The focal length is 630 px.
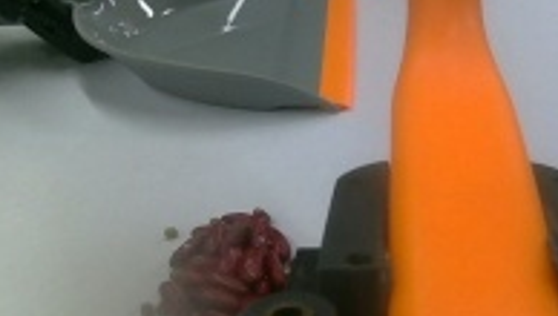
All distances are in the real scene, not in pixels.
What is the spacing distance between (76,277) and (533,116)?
20.3 cm

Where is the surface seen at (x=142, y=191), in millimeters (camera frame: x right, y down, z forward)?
(-56, 14, 279)

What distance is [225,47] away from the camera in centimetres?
38.3

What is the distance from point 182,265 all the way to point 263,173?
60mm

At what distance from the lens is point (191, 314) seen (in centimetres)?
21.4

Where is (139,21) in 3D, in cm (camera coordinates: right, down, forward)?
(-8.5, -8.6, 42.2)

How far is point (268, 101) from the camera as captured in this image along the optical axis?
0.32 meters

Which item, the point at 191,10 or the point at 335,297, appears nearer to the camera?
the point at 335,297

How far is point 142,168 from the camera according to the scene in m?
0.29

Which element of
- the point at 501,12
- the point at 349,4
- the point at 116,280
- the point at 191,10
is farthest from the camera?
the point at 191,10

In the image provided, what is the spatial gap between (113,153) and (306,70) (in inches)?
4.17

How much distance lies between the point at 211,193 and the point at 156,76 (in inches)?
3.78

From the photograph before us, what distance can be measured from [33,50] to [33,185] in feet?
0.50

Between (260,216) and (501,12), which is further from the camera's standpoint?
(501,12)

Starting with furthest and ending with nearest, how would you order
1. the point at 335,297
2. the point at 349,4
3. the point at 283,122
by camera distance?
the point at 349,4 → the point at 283,122 → the point at 335,297

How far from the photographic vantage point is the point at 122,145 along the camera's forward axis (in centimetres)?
31.2

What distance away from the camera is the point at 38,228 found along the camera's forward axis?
270mm

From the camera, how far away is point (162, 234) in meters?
0.25

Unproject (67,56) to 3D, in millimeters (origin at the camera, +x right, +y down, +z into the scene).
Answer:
(-118, -58, 389)

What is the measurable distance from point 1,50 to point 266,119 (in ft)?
0.67

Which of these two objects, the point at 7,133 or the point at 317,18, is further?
the point at 317,18

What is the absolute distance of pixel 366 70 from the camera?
336 mm

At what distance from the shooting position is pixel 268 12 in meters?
0.41
